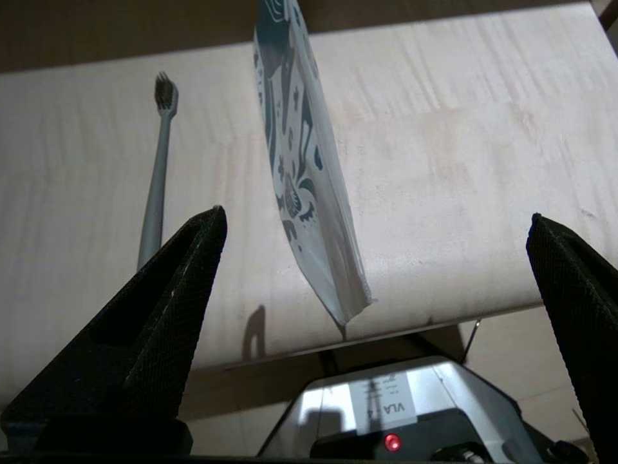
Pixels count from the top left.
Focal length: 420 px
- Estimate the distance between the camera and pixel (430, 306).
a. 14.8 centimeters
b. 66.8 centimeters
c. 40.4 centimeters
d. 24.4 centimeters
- d
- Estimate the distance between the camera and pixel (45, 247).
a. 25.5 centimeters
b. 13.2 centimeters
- a
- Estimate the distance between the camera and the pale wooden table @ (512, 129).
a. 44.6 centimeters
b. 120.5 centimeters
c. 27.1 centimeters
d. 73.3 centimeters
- c
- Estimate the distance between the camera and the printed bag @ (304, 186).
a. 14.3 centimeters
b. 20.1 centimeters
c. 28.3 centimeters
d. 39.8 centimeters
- b
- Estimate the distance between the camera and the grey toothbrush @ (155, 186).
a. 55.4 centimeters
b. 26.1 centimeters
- b
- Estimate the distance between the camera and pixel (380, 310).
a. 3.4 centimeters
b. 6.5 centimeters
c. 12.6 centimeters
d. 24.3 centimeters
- d
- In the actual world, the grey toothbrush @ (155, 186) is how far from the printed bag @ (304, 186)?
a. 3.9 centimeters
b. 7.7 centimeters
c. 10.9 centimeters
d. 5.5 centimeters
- c
